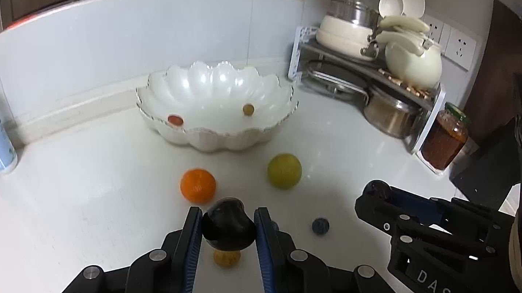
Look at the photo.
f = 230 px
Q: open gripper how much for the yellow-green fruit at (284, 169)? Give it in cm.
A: ~4.7 cm
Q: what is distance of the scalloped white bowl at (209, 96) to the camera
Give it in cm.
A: ~48.1 cm
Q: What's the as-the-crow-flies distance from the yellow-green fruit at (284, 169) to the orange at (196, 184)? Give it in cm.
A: ~11.4 cm
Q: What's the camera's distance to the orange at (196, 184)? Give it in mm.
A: ~265 mm
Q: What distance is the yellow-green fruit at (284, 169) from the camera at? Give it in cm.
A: ~28.8 cm
